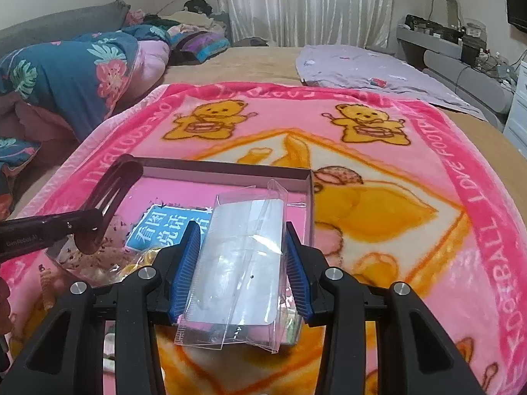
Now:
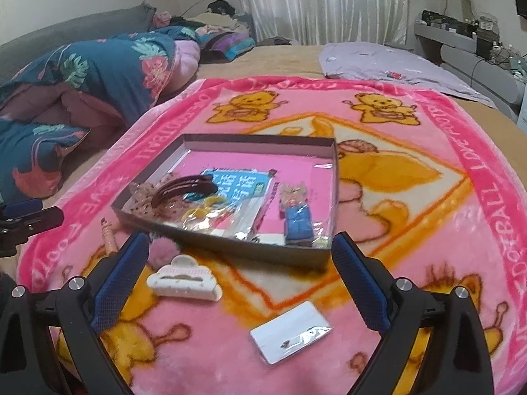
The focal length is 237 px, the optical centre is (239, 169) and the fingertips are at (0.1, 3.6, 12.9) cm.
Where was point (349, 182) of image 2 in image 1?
[326, 228]
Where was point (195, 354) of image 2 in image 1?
out of view
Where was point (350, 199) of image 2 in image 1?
[326, 252]
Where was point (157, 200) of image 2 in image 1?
[96, 245]
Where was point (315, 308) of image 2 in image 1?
out of view
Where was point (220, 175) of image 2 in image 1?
[168, 215]
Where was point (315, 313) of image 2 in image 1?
out of view
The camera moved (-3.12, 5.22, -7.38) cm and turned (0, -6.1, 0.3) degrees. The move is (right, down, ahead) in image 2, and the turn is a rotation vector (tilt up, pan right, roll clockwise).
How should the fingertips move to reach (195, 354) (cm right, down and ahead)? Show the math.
Match in image 1: out of view, so can't triangulate
Estimated depth ~ 16.7 cm
Right of the camera ~ -4.0 cm
Down from the camera ~ 17.1 cm
From the fingertips = (right, down, depth) - fingertips = (-4.0, 17.1, 16.7) - (0.1, 3.6, 12.9) = (-4.1, 13.5, 3.8) cm
Would closing now pinch that exact spot? no
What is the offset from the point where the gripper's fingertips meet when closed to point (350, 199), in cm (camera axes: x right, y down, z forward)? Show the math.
Match in image 1: (326, 252)
Lens distortion: too large to triangulate
Estimated depth ~ 30.7 cm
Right of the camera ~ 15.7 cm
Down from the camera ~ 4.1 cm
From the fingertips = (right, down, depth) - fingertips = (15.7, 4.1, 30.7) - (0.1, 3.6, 12.9) = (15.6, 0.5, 17.8) cm
Would closing now pinch that exact spot? no
